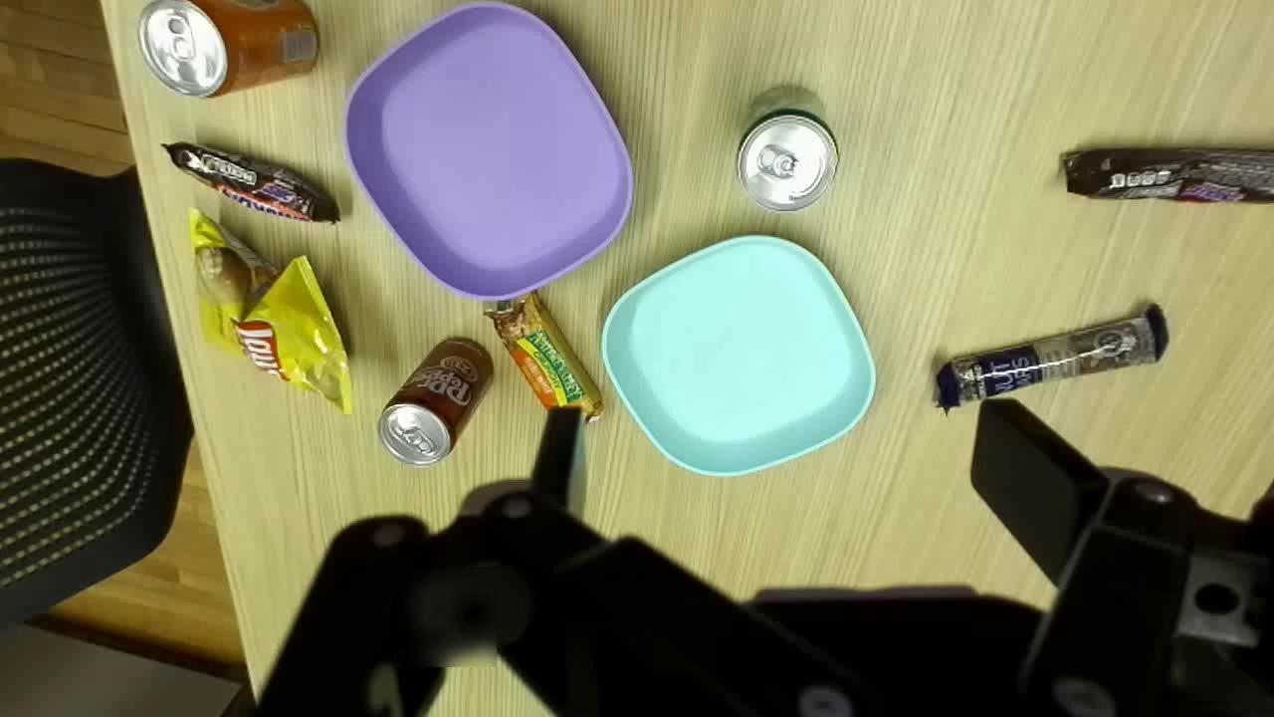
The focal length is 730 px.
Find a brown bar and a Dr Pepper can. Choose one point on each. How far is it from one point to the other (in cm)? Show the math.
Brown bar: at (1174, 176), depth ≈ 45.4 cm
Dr Pepper can: at (435, 403), depth ≈ 52.4 cm
Gap across the image ≈ 50.4 cm
Depth gap = 52.4 − 45.4 = 7.0 cm
Straight-line distance = √(gap across the image² + depth gap²) = √(50.4² + 7.0²) = 50.9 cm
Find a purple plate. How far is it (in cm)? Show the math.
Position in the image: (488, 149)
Edge pixels: (386, 222), (593, 85)
Apparent size = √((593 − 386)² + (222 − 85)²) = 248 px
Actual size ≈ 18.0 cm
Distance = focal length × actual size / apparent size = 730 × 18.0 / 248 = 53.0 cm
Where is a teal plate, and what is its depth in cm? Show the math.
Position in the image: (740, 356)
Edge pixels: (632, 415), (848, 302)
Apparent size = √((848 − 632)² + (415 − 302)²) = 244 px
Actual size ≈ 18.7 cm
Distance = focal length × actual size / apparent size = 730 × 18.7 / 244 = 55.9 cm
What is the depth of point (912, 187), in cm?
50.0
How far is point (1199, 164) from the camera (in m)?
0.45
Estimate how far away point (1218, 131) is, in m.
0.46
